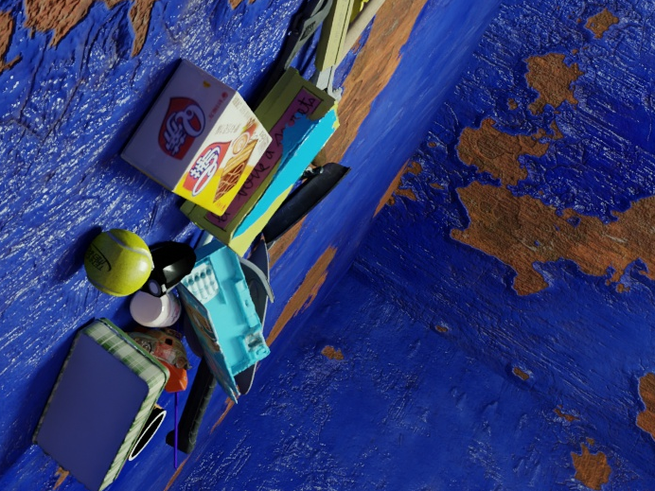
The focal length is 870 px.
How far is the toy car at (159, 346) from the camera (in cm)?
117.3
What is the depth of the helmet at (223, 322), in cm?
141.4
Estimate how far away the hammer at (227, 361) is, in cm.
134.3
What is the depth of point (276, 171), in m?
1.03
